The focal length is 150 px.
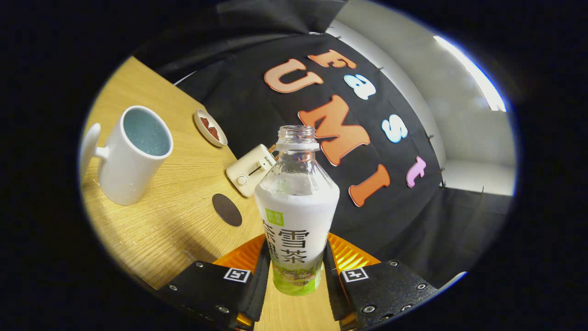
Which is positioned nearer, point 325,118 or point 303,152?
point 303,152

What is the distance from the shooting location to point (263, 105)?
2.313 ft

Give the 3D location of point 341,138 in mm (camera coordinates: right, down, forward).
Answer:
(225, -198, 746)

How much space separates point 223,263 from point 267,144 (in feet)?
2.216

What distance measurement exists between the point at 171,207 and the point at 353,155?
31.24 inches

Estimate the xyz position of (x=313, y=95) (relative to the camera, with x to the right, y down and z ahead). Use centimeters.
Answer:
(8.9, -47.9, 73.3)

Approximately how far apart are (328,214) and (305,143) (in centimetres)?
5.2

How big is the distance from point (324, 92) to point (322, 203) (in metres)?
0.868

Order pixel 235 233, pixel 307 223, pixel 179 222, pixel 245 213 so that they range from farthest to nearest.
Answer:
pixel 245 213 → pixel 235 233 → pixel 179 222 → pixel 307 223

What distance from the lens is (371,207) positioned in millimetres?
794

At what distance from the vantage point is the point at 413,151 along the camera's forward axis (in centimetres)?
87.2

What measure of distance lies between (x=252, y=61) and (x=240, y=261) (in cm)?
109.9

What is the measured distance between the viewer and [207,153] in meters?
0.395

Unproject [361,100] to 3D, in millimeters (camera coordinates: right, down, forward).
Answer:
(403, -509, 792)

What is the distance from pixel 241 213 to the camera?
14.19 inches

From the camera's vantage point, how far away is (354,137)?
2.493 ft

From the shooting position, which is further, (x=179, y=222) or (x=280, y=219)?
(x=179, y=222)

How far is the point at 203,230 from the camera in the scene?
21.8 centimetres

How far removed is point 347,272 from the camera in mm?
65

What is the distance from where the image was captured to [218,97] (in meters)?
0.676

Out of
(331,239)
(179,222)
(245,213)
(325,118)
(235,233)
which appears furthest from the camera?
(325,118)

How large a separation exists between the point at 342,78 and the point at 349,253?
1065 mm

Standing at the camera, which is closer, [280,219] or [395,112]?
[280,219]
